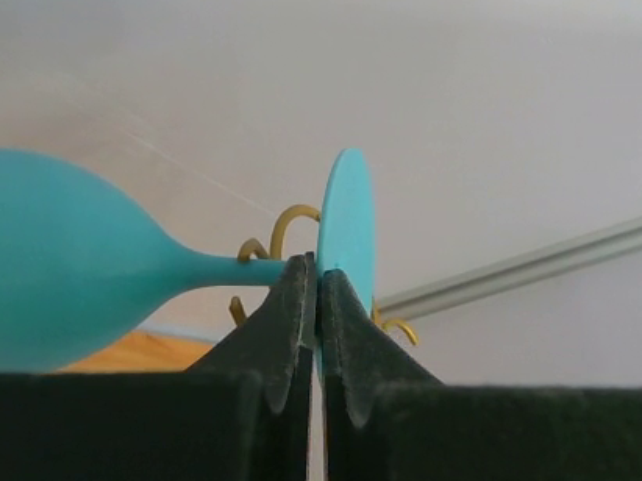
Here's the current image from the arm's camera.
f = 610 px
Input: Depth of pixel (x=603, y=222) from the viewer?
Output: 26.1in.
Input: Verify: pixel (x=341, y=377) has smaller depth from the camera than pixel (x=14, y=69). True or false?
Output: True.
Input: How far into the scene is pixel (x=110, y=22), counting from the camera?
Output: 9.7in.
Input: What's farther from the viewpoint: pixel (x=53, y=35) or pixel (x=622, y=303)?
Output: Pixel (x=622, y=303).
Input: What's the spatial distance between pixel (x=110, y=22) and pixel (x=341, y=377)?
Output: 8.5in.
Input: Depth estimate for pixel (x=378, y=135), please.
Output: 14.9in.
Input: What distance is there between pixel (x=603, y=222) and pixel (x=14, y=69)?
Output: 23.7in.
